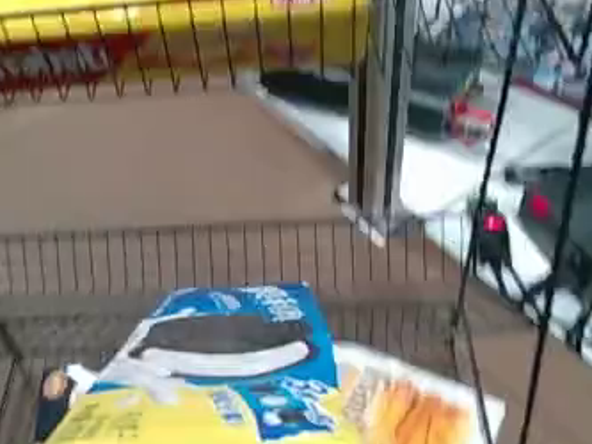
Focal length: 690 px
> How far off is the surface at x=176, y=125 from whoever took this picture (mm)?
852 millimeters
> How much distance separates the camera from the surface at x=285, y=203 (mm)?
750 millimeters
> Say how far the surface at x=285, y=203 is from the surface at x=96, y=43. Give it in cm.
47.7 centimeters
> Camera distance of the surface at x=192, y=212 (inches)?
29.4 inches
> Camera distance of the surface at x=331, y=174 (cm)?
77.8 centimeters
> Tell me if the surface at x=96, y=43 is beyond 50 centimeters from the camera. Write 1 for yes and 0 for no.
0
